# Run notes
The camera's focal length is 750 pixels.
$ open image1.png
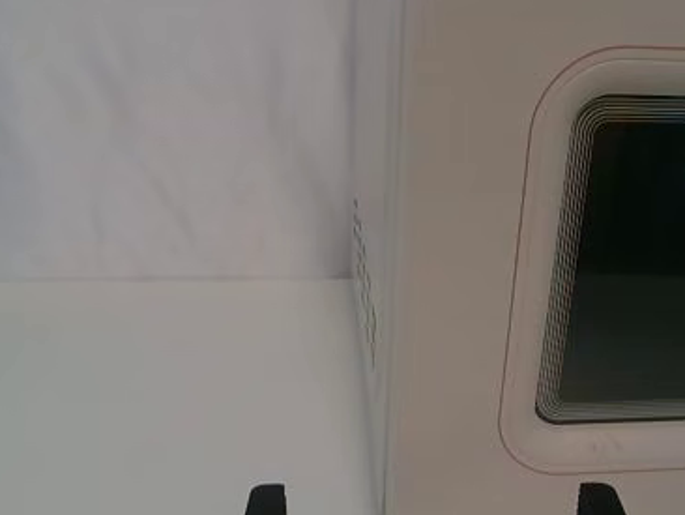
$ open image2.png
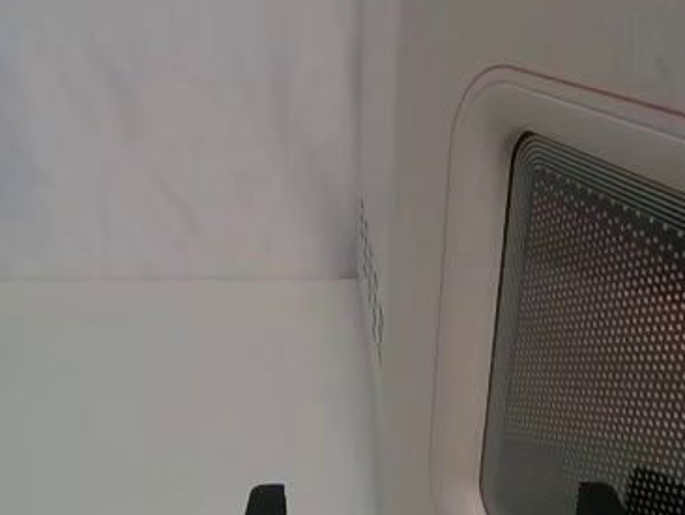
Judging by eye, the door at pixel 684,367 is 0.155 meters from the camera.
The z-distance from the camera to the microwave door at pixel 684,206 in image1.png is 0.248 meters.
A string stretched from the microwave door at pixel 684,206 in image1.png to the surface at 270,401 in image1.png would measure 0.264 meters.
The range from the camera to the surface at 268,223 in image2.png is 0.570 meters.
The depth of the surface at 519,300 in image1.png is 0.255 meters.
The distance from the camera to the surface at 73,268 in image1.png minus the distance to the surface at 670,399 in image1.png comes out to 0.298 meters.
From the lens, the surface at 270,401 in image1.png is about 0.433 meters away.
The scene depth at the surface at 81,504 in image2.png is 0.355 meters.
